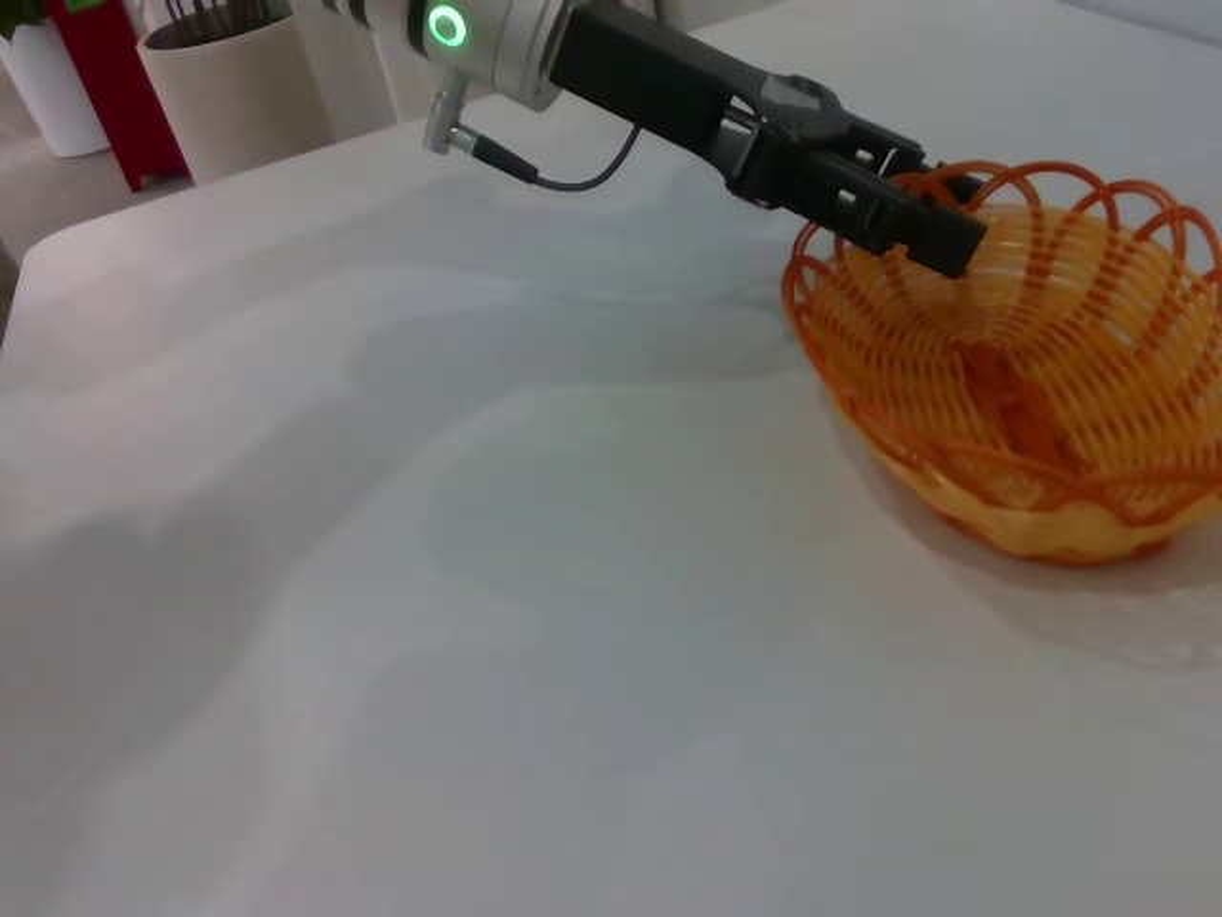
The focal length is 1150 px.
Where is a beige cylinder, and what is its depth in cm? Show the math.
Pixel: (220, 86)
Opposite edges: (160, 103), (304, 52)
Size in pixels = √((304 − 160)² + (103 − 52)²) = 153 px
Real size ≈ 25.3 cm
Distance = focal length × real size / size in pixels = 1150 × 25.3 / 153 = 190.2 cm
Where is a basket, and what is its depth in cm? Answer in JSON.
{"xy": [1041, 409], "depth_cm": 36.0}
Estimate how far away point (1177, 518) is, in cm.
27.7
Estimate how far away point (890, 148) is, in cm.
39.1
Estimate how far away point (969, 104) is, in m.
0.578
